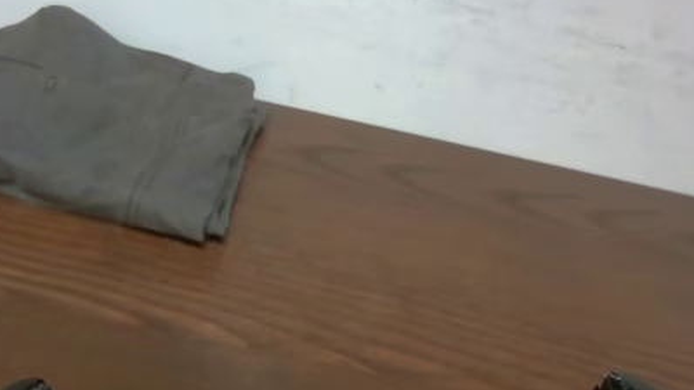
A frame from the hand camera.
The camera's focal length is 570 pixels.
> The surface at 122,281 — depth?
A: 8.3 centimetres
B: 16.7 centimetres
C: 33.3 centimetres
C
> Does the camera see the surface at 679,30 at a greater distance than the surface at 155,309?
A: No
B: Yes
B
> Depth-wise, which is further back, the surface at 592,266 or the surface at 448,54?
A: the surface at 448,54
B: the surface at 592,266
A
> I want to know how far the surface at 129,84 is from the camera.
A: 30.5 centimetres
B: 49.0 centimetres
B
